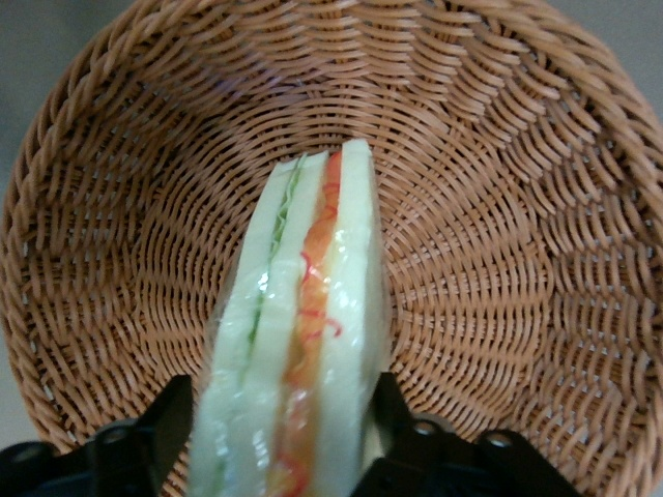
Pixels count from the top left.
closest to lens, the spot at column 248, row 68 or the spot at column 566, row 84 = the spot at column 566, row 84
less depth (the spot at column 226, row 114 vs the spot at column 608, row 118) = the spot at column 608, row 118
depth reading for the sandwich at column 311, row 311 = 13.4 centimeters
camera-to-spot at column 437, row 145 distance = 18.9 centimeters
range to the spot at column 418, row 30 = 15.9 centimeters
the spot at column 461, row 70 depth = 16.6 centimeters
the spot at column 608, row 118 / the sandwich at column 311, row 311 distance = 12.5 centimeters
